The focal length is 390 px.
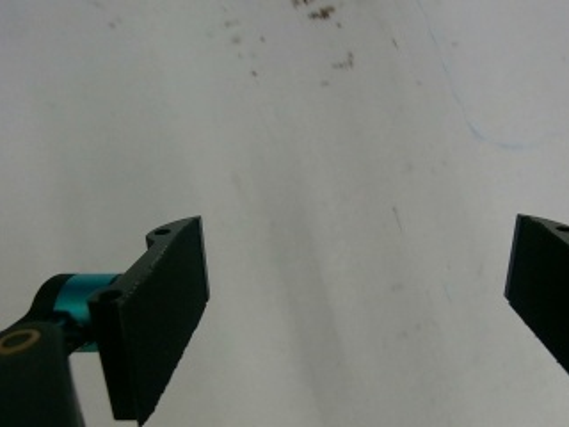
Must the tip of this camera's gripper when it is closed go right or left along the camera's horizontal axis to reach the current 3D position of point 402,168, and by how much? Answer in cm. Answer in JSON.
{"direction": "right", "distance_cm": 5.2}

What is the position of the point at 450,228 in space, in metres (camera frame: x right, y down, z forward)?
(0.098, 0.009, 0.220)

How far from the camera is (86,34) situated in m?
0.221

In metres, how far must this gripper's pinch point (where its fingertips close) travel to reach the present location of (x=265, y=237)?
0.107

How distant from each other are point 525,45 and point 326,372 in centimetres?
23.5

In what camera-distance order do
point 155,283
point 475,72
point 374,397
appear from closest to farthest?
point 155,283, point 374,397, point 475,72

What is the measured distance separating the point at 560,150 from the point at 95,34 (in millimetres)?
284

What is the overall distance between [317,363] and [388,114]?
14.8 cm

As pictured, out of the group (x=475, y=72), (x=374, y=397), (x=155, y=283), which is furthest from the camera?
(x=475, y=72)

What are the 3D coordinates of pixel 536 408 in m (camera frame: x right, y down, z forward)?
(0.147, 0.114, 0.213)

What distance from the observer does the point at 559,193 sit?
226 mm

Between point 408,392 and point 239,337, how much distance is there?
9.9cm

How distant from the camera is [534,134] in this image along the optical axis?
22.8 centimetres

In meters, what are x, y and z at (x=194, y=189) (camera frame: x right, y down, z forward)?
(-0.048, -0.013, 0.215)

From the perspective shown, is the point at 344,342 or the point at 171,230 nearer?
the point at 171,230

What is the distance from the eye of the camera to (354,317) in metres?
0.213

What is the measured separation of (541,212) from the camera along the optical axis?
0.224 meters

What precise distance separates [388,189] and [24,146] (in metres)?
0.199

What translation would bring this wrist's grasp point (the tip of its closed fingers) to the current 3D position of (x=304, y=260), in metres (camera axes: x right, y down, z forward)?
(-0.006, 0.018, 0.103)

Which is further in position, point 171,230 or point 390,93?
point 390,93

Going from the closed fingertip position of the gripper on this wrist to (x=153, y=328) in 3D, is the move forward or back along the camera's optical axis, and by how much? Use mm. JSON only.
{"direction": "back", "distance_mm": 37}

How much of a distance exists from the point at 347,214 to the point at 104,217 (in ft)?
0.431

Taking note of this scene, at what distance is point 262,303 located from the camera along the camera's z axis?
21.2 centimetres

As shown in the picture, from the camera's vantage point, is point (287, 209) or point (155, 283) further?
point (287, 209)

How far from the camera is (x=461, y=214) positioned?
0.726ft

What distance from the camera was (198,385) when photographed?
0.676 ft

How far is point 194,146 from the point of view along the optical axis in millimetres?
217
